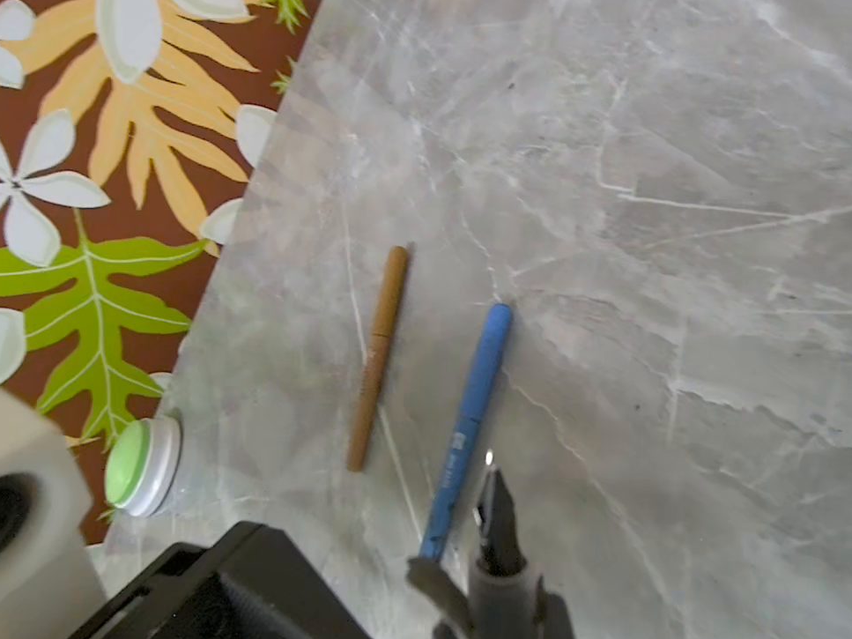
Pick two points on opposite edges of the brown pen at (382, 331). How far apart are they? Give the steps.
Real span ≈ 13.8 cm
Edges: (351, 470), (401, 247)
Apparent span = √((401 − 351)² + (470 − 247)²) = 229 px
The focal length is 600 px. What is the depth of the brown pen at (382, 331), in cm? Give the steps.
Distance = focal length × real span / apparent span = 600 × 13.8 / 229 = 36.2 cm
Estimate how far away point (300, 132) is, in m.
0.601
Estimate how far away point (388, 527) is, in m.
0.335
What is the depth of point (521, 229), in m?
0.340
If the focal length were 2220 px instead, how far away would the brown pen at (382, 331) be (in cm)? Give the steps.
Distance = focal length × real span / apparent span = 2220 × 13.8 / 229 = 133.8 cm
